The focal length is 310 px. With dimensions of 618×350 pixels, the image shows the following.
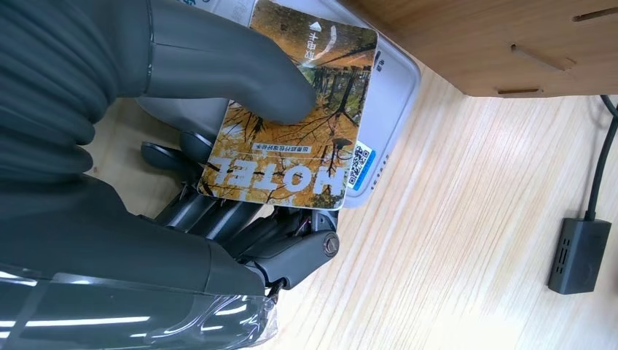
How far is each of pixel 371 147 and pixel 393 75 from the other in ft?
0.13

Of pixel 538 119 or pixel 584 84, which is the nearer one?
pixel 584 84

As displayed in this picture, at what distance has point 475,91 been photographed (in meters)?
0.23

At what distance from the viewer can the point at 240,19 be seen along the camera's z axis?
146 millimetres

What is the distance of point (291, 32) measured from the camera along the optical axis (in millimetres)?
141

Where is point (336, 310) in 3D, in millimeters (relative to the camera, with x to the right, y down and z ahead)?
(20, 95, 226)

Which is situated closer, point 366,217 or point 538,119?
point 366,217

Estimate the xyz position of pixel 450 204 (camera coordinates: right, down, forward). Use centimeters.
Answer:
(12.1, 2.1, 26.4)

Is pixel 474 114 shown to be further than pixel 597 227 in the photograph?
No

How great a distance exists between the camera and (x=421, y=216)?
0.25 meters

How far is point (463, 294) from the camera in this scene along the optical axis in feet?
0.96

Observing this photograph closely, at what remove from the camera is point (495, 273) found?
0.31m

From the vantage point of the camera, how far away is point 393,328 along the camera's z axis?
0.841 ft

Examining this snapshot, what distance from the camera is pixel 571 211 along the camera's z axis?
36.7 cm

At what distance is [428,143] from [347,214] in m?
0.09

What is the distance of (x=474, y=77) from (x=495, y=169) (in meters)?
0.12

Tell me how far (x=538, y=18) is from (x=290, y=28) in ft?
0.34
